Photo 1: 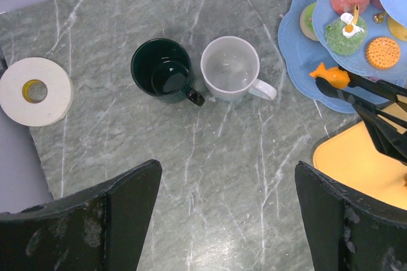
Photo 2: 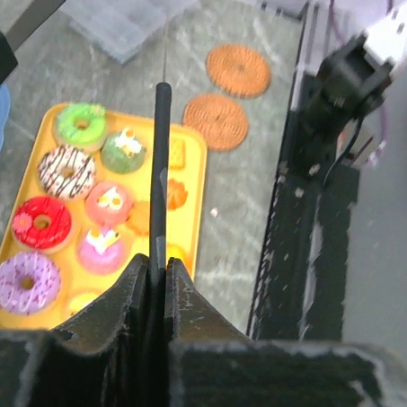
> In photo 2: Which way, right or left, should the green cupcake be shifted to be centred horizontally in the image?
right
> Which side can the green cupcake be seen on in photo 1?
right
